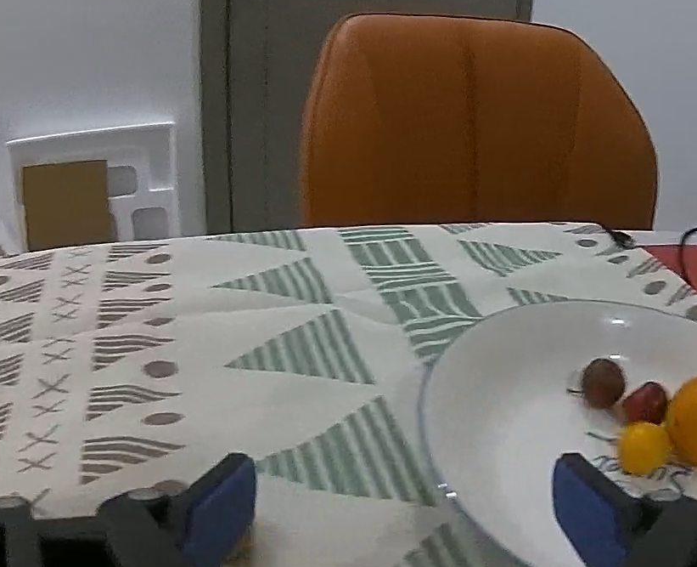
Operator: What is the distance between the camera and the white plate @ (499, 428), in mm? Number only.
Robot: 273
Operator: Tell me the distance between the camera and the small red fruit @ (645, 399). Answer in mm. Number only.
Robot: 254
Operator: depth of the orange chair @ (474, 121)
Answer in mm. Number only.
Robot: 742
Operator: From the camera's point of view, how much farther is the spot at (25, 61) than the brownish-red fruit @ (603, 381), in mm? Number only.
Robot: 1085
Operator: How long would a straight line from the brownish-red fruit @ (603, 381) to the small yellow fruit @ (645, 446) be, in mm? Number only.
Robot: 55
Operator: Find the distance between the spot at (194, 378) and the camera. Answer in mm. Number only.
Robot: 311
Operator: Depth estimate for the small yellow fruit @ (645, 446), please. Answer in mm. Number only.
Robot: 234
